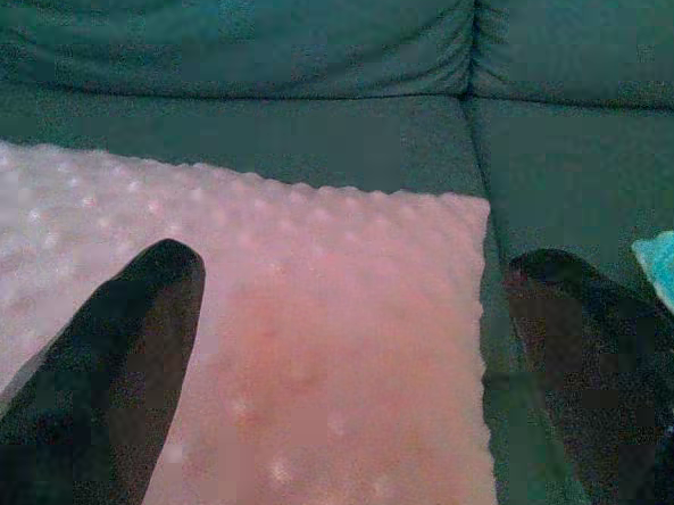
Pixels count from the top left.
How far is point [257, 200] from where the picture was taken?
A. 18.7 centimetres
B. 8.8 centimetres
A
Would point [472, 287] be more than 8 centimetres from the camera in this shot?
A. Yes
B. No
A
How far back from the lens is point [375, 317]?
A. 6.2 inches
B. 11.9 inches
A
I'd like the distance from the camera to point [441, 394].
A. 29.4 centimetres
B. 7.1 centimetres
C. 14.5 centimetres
C
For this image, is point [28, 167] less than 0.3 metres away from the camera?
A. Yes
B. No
A
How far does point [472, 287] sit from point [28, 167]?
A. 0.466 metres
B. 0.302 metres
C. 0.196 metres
C
